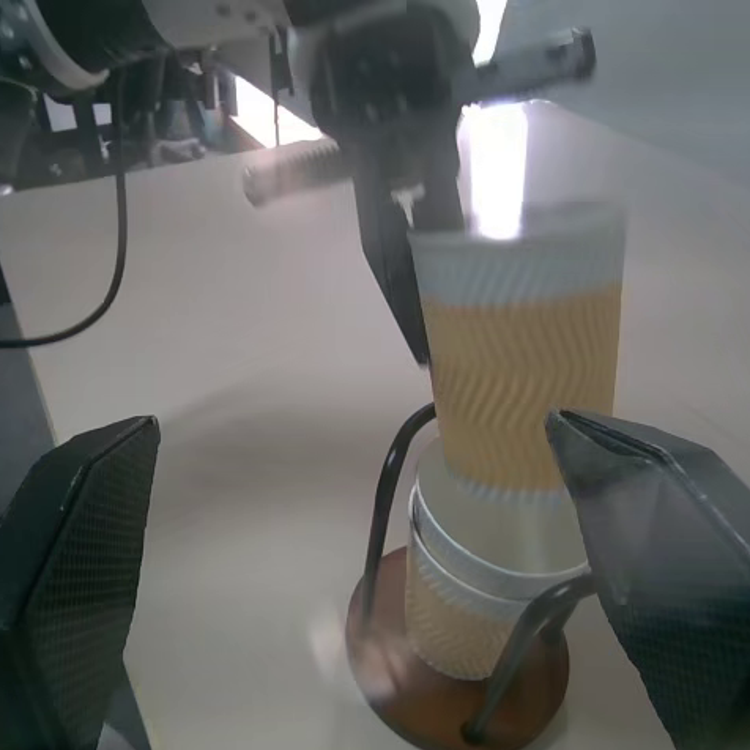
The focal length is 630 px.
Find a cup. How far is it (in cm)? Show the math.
Location: (523, 308)
Opposite edges: (430, 365), (617, 338)
Span in pixels = sqrt((617 - 430)**2 + (365 - 338)**2) = 189 px
Physical span ~ 5.4 cm
Distance = focal length * physical span / span in pixels = 630 * 5.4 / 189 = 18.0 cm
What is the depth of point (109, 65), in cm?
24.5
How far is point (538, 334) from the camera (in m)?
0.172
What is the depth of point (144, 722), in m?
0.271
